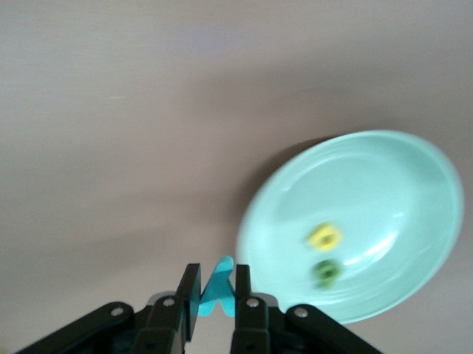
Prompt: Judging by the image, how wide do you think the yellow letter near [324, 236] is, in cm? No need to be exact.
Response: Approx. 3 cm.

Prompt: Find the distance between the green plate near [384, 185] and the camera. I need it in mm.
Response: Approx. 260 mm.

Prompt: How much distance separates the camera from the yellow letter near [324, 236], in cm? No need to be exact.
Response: Approx. 27 cm.

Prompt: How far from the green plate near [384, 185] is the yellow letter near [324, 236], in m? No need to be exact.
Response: Approx. 0.07 m.

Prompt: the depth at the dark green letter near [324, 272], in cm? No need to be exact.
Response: Approx. 29 cm.

